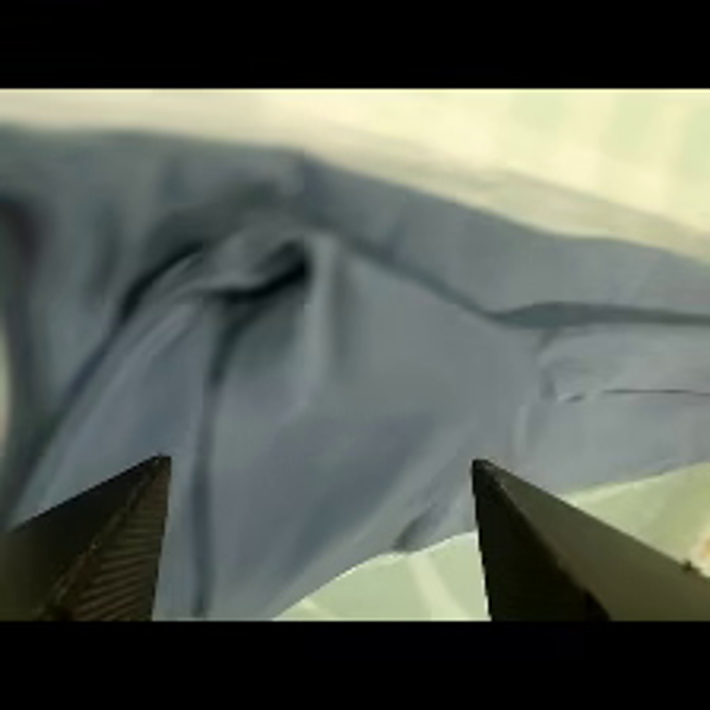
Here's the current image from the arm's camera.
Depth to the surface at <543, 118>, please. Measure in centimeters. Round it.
33
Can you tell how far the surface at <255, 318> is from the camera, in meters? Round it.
0.27
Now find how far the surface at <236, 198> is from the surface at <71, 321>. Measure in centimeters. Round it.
6
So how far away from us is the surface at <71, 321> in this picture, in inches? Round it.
9
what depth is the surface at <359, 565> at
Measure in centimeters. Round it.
37
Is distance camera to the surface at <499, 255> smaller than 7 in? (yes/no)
No.
